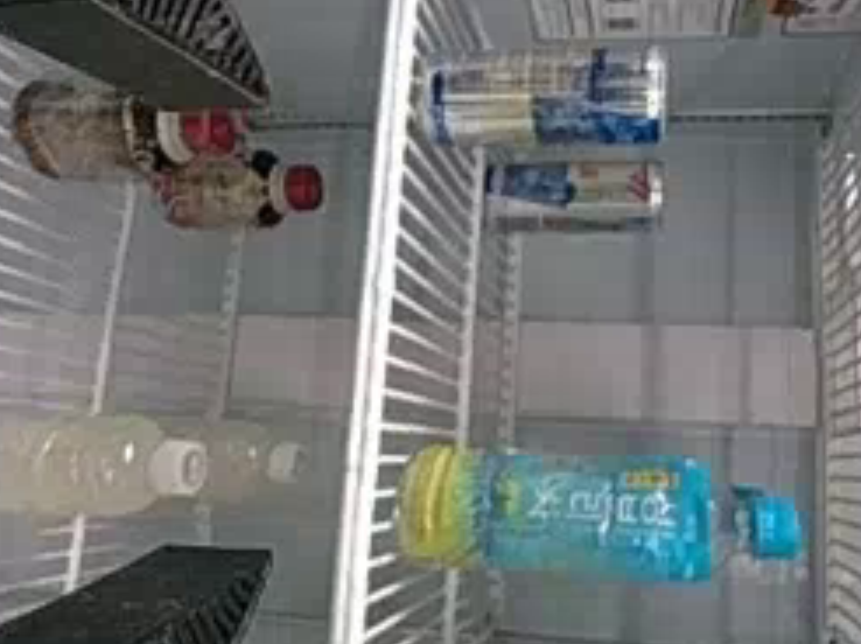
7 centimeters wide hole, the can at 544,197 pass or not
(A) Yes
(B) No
(A) Yes
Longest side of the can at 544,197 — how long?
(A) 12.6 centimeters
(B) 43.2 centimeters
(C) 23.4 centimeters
(A) 12.6 centimeters
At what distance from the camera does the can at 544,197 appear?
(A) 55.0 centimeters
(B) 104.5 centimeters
(A) 55.0 centimeters
